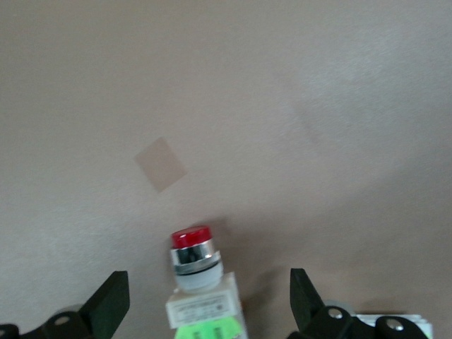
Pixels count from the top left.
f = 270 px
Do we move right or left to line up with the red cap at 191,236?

left

